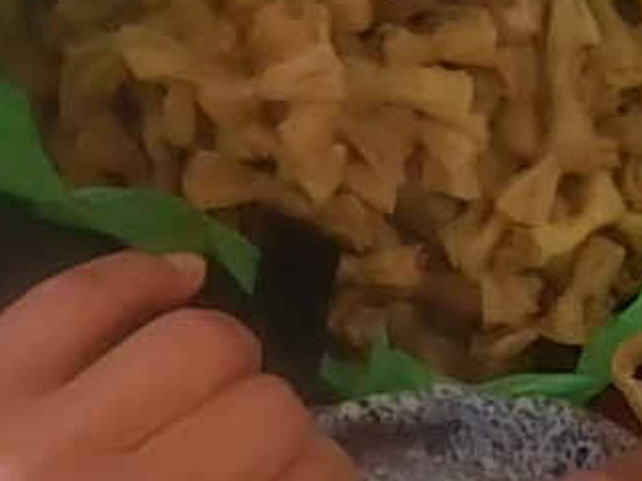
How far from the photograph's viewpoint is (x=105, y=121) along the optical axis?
477 mm

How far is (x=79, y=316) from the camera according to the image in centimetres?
25.9

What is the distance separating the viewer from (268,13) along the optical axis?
428mm

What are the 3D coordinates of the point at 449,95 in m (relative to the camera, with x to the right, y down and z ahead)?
(0.049, -0.055, 0.432)

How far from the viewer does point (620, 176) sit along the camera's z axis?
0.487 m

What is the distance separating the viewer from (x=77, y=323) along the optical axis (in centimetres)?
25.8

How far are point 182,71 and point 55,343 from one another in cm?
18.8

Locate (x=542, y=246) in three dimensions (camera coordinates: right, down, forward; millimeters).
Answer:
(90, 3, 458)

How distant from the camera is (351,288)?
0.486m

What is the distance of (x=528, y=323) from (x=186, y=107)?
0.170m

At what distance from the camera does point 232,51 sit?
17.26 inches

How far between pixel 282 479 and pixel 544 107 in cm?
26.1

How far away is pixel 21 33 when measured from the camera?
19.24 inches

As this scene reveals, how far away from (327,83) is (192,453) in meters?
0.197

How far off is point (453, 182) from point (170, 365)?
0.227 metres

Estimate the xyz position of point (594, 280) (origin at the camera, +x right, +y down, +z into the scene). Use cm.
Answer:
(11.9, 1.8, 49.2)

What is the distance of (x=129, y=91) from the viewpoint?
0.485m
